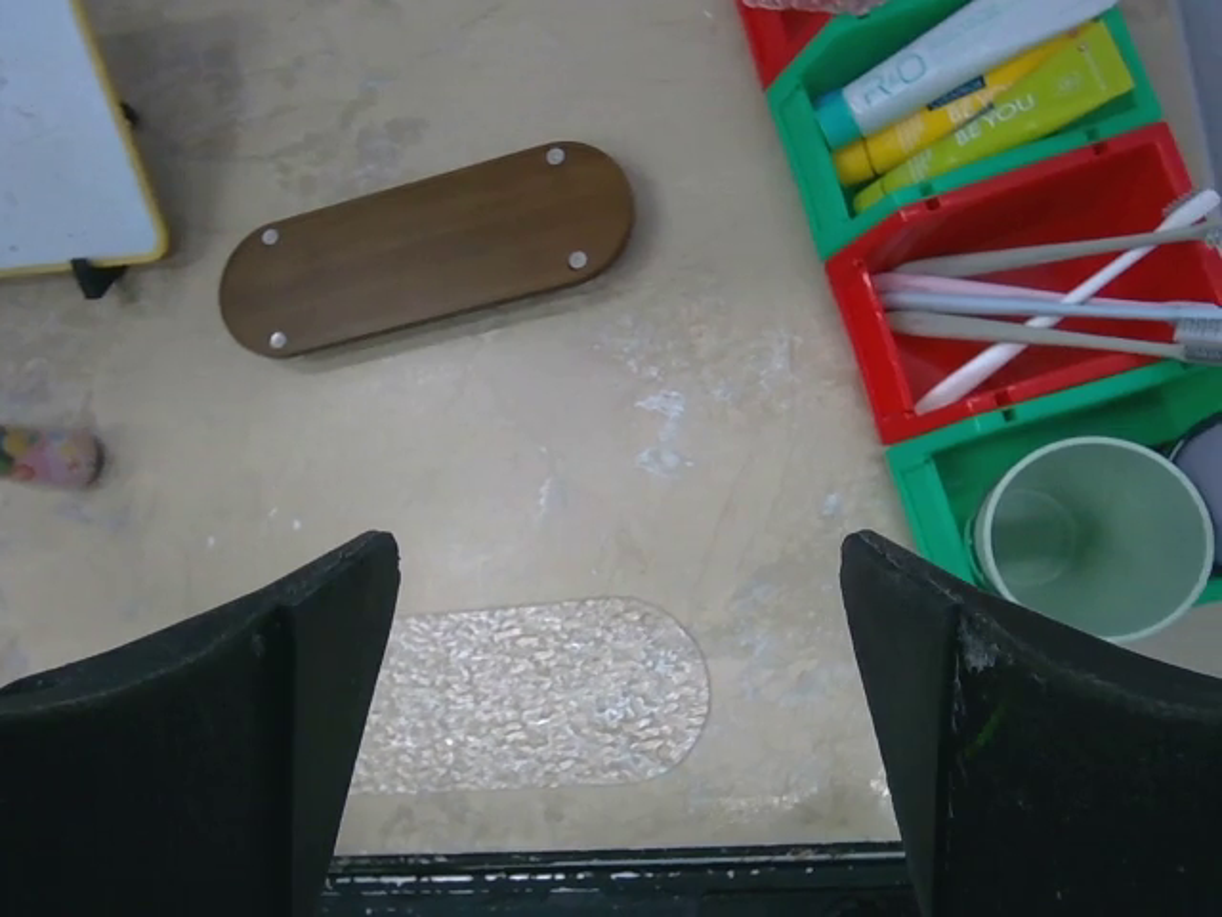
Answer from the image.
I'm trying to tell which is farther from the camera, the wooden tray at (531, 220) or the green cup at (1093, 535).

the wooden tray

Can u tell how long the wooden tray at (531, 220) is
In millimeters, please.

307 millimeters

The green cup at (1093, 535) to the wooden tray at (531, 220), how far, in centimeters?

39.1 centimeters

